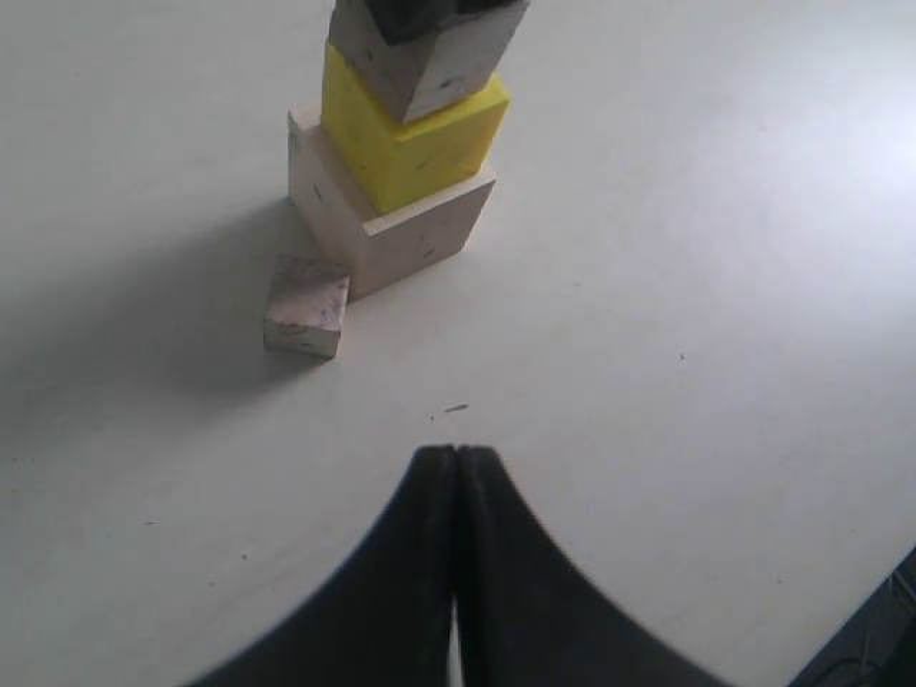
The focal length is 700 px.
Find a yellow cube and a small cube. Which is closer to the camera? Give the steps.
Yellow cube: pixel (402, 163), depth ≈ 31.0 cm
Small cube: pixel (307, 301), depth ≈ 36.0 cm
Compare the depths: 31.0 < 36.0
Closer: yellow cube
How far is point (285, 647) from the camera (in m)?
0.063
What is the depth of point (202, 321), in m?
0.384
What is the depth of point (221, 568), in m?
0.339
